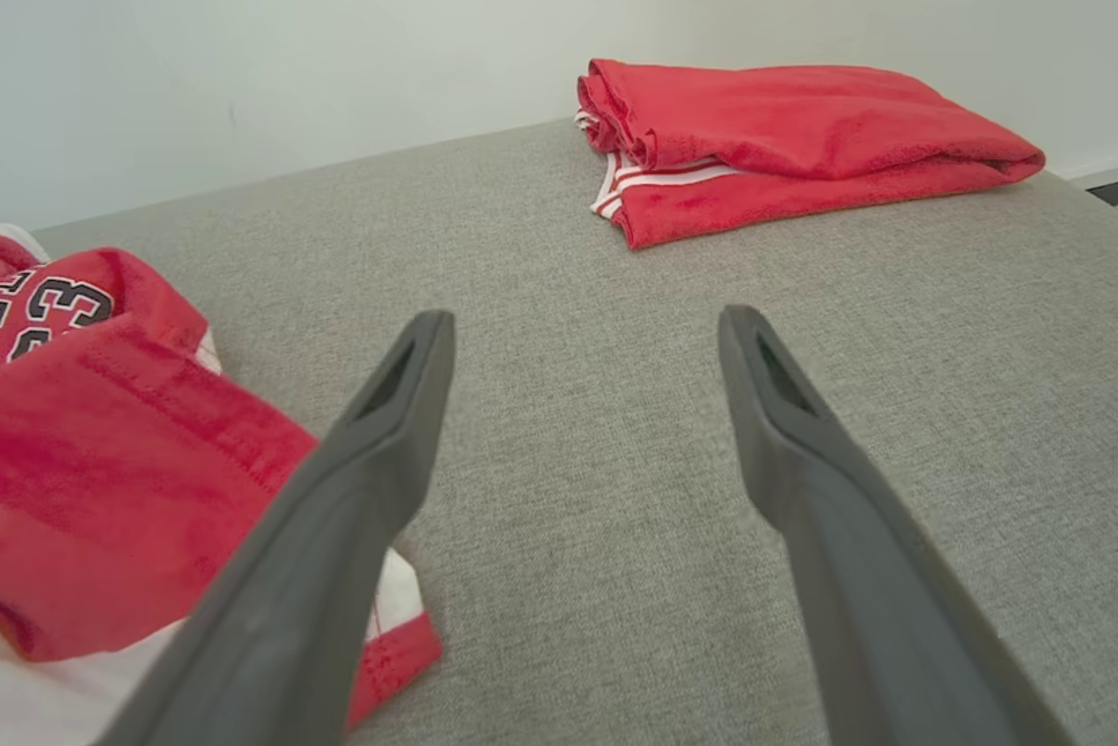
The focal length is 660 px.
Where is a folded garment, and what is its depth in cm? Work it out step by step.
Location: (800, 130)
Endpoints: (600, 153), (1044, 165)
Size in pixels = sqrt((1044 - 600)^2 + (165 - 153)^2) = 444 px
Actual size ≈ 22.5 cm
Depth = focal length * actual size / size in pixels = 660 * 22.5 / 444 = 33.4 cm
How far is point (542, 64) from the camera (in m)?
0.604
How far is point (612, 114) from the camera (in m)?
0.358
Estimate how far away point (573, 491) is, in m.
0.198
